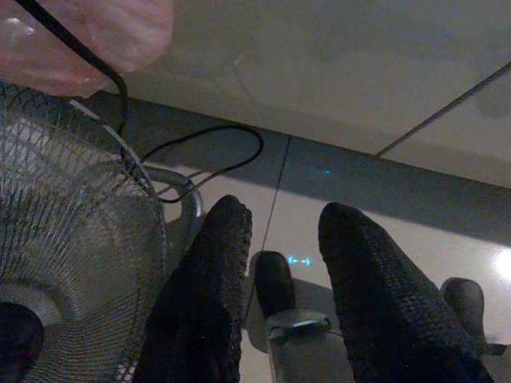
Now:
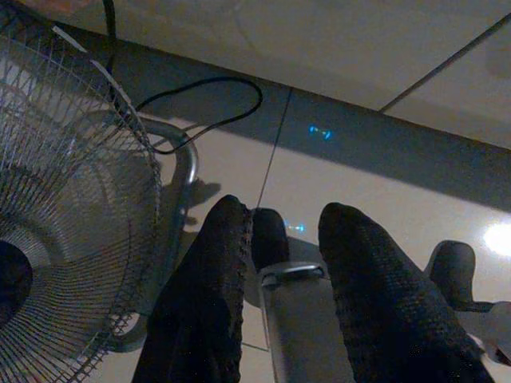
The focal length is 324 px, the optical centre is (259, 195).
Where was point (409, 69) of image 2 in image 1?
[401, 118]
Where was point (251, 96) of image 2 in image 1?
[253, 143]
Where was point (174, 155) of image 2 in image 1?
[179, 203]
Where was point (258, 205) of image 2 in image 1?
[262, 248]
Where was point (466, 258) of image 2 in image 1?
[475, 296]
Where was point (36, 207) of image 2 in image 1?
[47, 262]
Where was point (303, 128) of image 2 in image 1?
[303, 172]
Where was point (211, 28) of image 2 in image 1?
[214, 85]
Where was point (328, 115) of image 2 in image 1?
[327, 159]
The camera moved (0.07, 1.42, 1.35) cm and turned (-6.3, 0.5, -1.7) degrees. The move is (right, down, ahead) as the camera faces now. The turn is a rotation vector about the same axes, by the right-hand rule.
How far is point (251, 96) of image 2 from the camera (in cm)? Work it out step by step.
Match in image 1: (253, 143)
Lens distortion: small
Without the rotation = (253, 143) rotated by (6.3, -0.5, 1.7) degrees = (252, 105)
Shift in y = 105 - 96 = 9 px, too small to triangulate
Estimated depth ~ 58.7 cm
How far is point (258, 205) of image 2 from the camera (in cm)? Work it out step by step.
Match in image 1: (262, 248)
Lens distortion: small
Without the rotation = (262, 248) rotated by (6.3, -0.5, 1.7) degrees = (258, 212)
Shift in y = 212 - 205 = 7 px, too small to triangulate
Estimated depth ~ 59.7 cm
